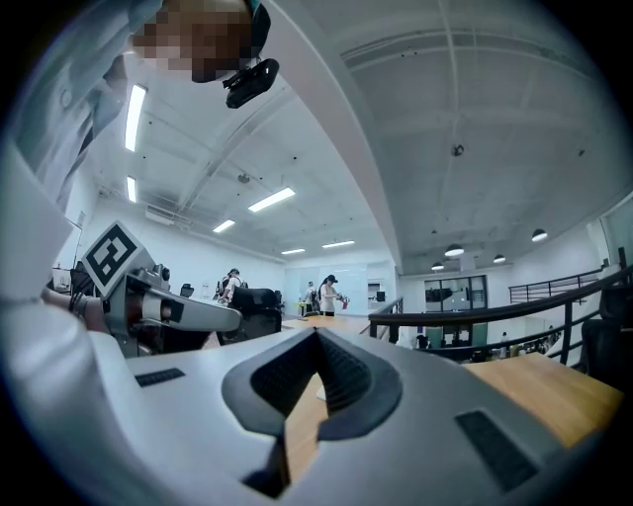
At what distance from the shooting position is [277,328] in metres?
1.05

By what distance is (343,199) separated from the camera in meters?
3.97

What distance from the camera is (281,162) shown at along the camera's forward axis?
9.035 feet

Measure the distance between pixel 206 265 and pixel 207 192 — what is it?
2.67 metres

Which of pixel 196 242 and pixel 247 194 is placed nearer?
pixel 247 194

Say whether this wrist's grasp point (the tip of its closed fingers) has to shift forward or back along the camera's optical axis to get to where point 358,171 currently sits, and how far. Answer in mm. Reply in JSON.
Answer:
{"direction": "forward", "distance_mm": 1089}

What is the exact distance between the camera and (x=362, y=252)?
19.180ft

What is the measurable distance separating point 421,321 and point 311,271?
5585mm

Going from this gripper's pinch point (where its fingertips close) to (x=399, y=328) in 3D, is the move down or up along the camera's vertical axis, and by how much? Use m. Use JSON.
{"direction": "down", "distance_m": 0.446}

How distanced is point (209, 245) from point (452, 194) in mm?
7785

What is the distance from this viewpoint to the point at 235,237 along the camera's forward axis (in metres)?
5.51

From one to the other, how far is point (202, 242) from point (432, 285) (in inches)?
350.02

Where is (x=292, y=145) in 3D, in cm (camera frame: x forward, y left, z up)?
(237.3, 50.0, 200.0)

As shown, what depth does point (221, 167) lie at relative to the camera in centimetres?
247.6

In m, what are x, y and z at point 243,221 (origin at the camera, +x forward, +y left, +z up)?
(5.065, 2.786, 1.167)

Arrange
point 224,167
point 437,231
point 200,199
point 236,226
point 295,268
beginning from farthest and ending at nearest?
1. point 295,268
2. point 236,226
3. point 437,231
4. point 200,199
5. point 224,167

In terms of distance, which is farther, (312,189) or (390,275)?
(390,275)

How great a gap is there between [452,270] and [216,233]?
915.7cm

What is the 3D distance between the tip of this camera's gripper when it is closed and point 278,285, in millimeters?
6720

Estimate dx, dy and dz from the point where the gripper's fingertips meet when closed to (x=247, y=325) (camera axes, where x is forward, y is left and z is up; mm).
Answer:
(756, 463, -423)

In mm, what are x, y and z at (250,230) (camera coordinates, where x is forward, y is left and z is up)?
(5809, 2854, 944)

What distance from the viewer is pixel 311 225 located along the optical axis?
547.8 cm

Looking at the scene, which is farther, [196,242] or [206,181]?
[196,242]

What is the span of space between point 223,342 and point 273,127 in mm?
2933

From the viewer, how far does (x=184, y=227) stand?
12.595 ft

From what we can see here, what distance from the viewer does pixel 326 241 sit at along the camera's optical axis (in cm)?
623.0

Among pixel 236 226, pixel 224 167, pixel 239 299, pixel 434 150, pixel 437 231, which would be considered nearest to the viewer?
pixel 239 299
